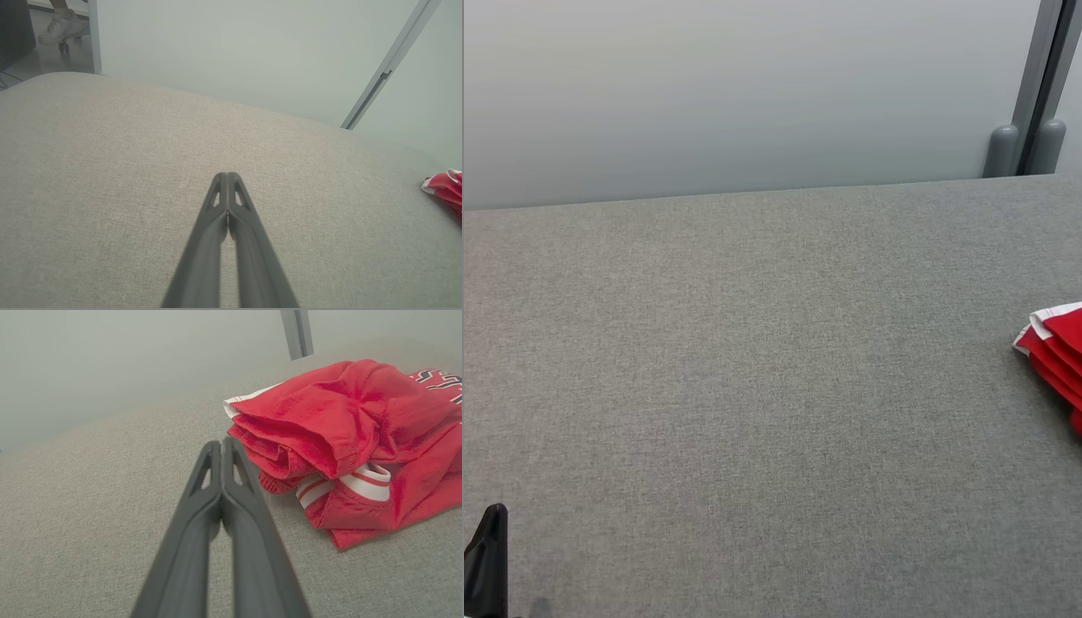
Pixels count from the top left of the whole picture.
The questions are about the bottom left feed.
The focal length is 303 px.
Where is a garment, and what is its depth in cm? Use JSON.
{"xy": [379, 446], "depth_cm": 22.7}
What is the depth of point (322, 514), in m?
0.212
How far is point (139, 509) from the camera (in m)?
0.310
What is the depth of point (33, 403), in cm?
89.3
